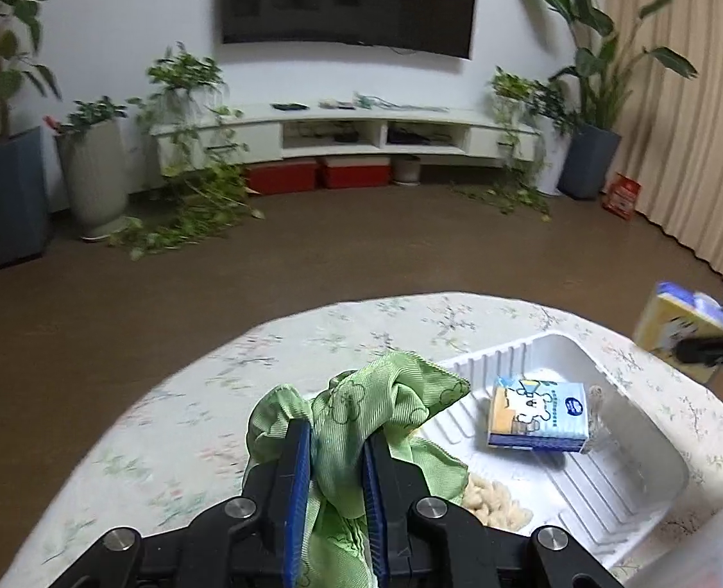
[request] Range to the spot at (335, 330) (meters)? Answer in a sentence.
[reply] Along the camera's viewing axis, the spot at (335, 330) is 0.35 m out.
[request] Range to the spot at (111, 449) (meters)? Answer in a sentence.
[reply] From where the picture was taken, the spot at (111, 449) is about 0.22 m away.
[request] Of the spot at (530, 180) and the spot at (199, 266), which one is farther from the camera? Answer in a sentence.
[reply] From the camera's viewpoint, the farther of the spot at (199, 266) and the spot at (530, 180) is the spot at (530, 180).
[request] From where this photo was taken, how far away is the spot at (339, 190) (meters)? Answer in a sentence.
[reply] The picture puts the spot at (339, 190) at a depth of 1.90 m.
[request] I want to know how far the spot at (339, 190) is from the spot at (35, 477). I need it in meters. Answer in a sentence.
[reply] The straight-line distance between the spot at (339, 190) and the spot at (35, 477) is 1.71 m.
